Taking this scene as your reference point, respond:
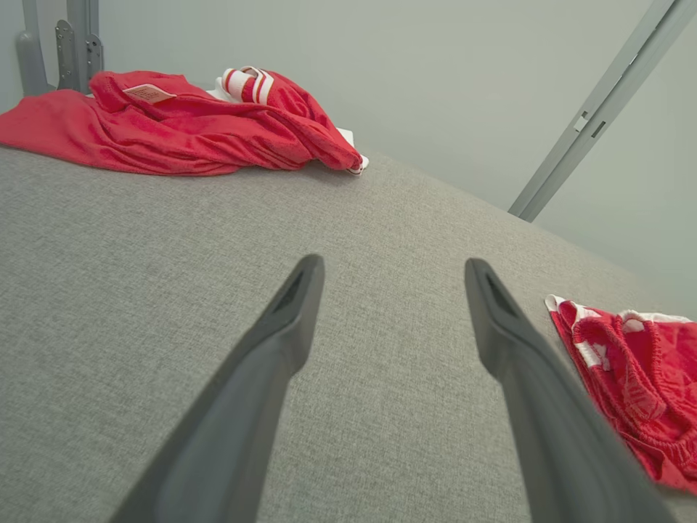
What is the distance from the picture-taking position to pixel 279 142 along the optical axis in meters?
0.296

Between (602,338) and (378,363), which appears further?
(602,338)

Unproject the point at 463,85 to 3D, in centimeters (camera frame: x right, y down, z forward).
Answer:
(21.3, -32.8, 62.6)

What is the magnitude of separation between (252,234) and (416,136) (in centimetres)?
54.1

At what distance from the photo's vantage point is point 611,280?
40.3 cm

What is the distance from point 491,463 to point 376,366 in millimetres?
84

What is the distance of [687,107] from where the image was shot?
0.561 m

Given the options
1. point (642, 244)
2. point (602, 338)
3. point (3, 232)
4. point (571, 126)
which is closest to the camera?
point (3, 232)

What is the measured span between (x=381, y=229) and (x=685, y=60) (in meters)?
0.673

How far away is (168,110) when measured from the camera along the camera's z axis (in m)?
0.309

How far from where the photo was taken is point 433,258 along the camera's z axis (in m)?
0.303

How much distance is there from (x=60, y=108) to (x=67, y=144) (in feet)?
0.146

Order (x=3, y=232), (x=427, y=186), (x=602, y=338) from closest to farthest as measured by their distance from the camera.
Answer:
(x=3, y=232) < (x=602, y=338) < (x=427, y=186)

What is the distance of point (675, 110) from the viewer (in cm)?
56.9

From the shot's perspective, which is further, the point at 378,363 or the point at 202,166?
the point at 202,166

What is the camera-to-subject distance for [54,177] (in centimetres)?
24.5

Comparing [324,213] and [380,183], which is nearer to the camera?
[324,213]

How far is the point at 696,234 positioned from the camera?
0.683 meters

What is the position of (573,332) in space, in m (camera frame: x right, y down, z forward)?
(0.177, 0.056, 0.263)

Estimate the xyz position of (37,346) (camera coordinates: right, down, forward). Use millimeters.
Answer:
(-144, 40, 172)

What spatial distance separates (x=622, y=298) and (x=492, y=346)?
1.328 feet

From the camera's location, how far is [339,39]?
0.627 metres

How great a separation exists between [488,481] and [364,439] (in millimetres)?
73
